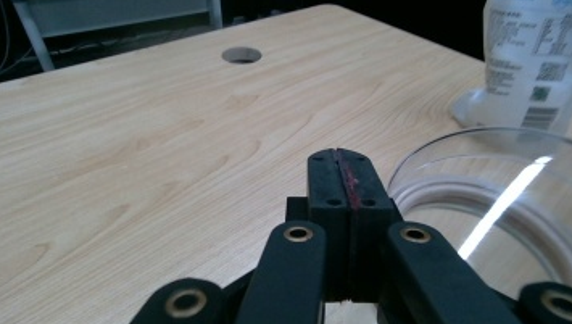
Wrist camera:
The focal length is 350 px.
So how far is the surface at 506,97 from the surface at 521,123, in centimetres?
roughly 2.9 centimetres

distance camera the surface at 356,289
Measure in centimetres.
Approximately 8.2 centimetres.

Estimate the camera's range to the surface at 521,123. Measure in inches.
It's roughly 11.5 inches from the lens.

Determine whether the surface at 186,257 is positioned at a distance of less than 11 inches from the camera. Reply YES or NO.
YES.

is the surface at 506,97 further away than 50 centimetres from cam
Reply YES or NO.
NO.

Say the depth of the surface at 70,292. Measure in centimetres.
Roughly 20.1 centimetres from the viewpoint.

